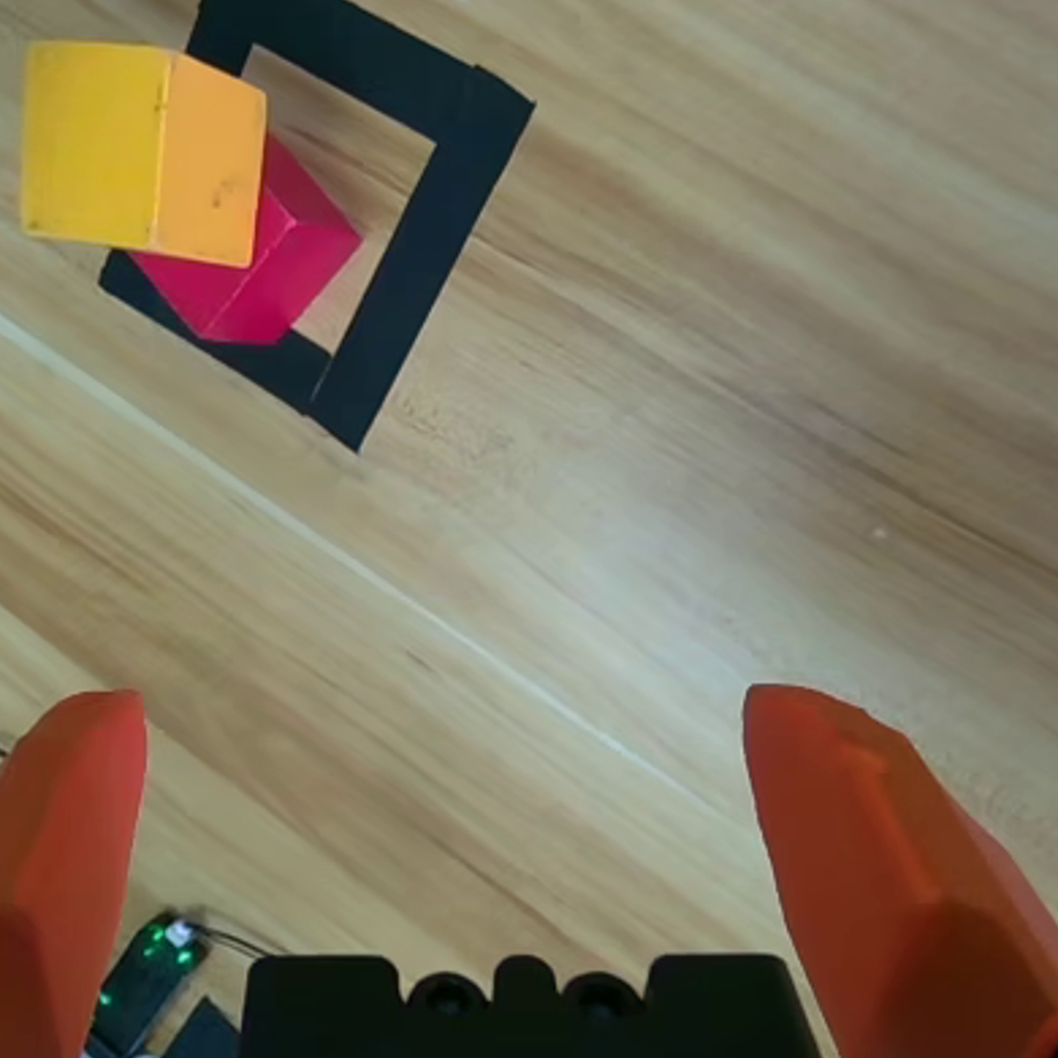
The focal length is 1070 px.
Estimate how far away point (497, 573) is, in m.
0.301
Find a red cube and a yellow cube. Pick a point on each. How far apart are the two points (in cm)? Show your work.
Red cube: pixel (231, 305), depth ≈ 27.0 cm
Yellow cube: pixel (142, 134), depth ≈ 22.3 cm
Difference in the image plane ≈ 2.4 cm
Depth difference = 27.0 - 22.3 = 4.7 cm
Total distance = sqrt(difference in the image plane^2 + depth difference^2) = sqrt(2.4^2 + 4.7^2) = 5.3 cm
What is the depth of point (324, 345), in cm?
30.5
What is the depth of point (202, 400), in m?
0.325
